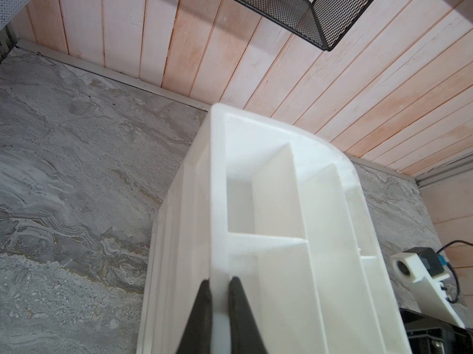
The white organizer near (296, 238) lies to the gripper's right.
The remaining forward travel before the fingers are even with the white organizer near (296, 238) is 5 centimetres.
